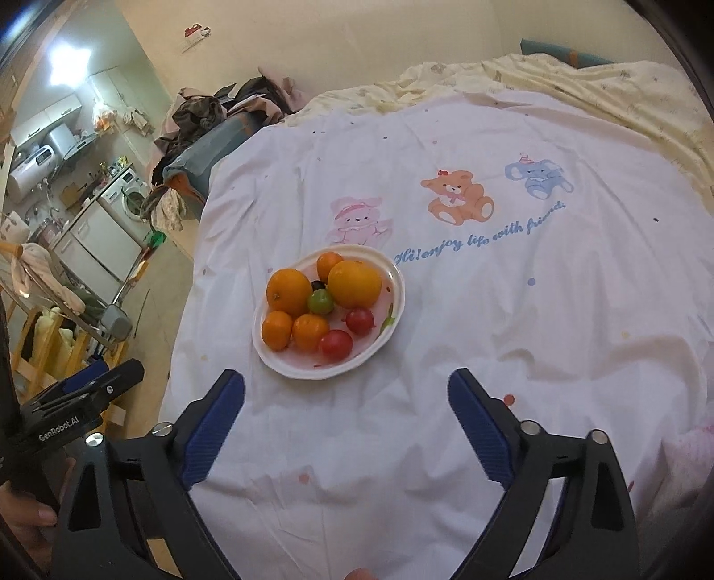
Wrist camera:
Depth reading at the spot at pixel (x=146, y=325), in centimetres? A rough figure will do. Don't use digits. Answer: one hundred forty-one centimetres
In this picture, how far from the camera is the spot at pixel (x=359, y=379), in centimetres? A rough figure will do. Don't use digits. Answer: twenty-eight centimetres
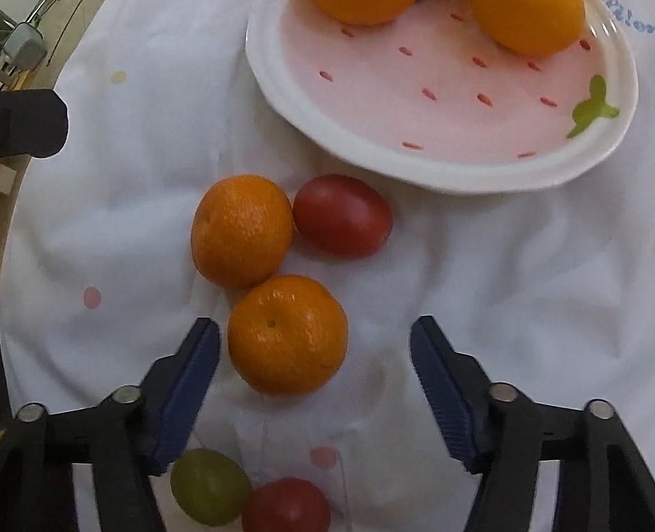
Depth reading at the spot at pixel (x=88, y=87), in centimetres? A rough figure will do. Don't use digits. Answer: sixteen centimetres
In this picture, how far from the camera is the spot at pixel (x=275, y=293), in centimetres? A rough figure will do. Don't use digits. Answer: twelve centimetres
